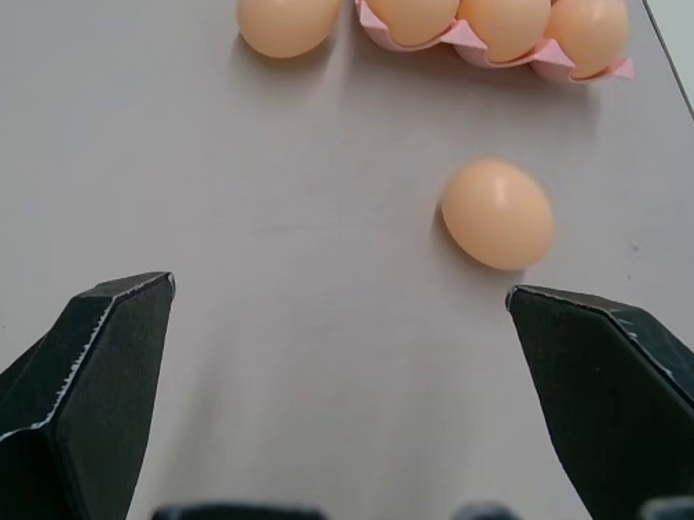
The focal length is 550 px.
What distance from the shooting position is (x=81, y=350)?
6.3cm

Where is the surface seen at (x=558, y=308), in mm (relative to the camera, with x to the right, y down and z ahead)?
(33, 8, 88)

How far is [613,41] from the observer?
0.819 ft

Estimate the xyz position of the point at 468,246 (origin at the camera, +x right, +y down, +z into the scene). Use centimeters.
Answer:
(4.6, -0.5, 21.1)

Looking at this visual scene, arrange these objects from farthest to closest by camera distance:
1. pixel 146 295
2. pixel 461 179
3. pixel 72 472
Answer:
1. pixel 461 179
2. pixel 146 295
3. pixel 72 472

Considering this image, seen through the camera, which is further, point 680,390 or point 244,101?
point 244,101

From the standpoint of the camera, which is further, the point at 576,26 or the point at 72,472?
the point at 576,26

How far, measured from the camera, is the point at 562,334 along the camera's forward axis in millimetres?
87

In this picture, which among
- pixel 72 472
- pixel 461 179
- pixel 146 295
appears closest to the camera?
pixel 72 472

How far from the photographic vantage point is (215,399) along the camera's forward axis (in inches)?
6.96

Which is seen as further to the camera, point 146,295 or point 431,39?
point 431,39

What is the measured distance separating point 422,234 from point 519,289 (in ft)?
0.400

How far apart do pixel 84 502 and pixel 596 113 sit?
28.7 cm

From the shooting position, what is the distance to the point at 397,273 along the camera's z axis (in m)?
0.214

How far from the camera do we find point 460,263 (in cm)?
22.4

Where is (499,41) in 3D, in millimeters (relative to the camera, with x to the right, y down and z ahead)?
(65, -94, 237)

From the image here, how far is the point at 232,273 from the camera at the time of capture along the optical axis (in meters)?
0.194

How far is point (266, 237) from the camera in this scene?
0.203m

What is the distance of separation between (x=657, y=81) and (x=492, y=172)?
6.03 inches

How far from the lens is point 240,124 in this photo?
0.711 ft

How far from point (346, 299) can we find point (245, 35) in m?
0.113

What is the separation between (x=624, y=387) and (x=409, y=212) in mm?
158
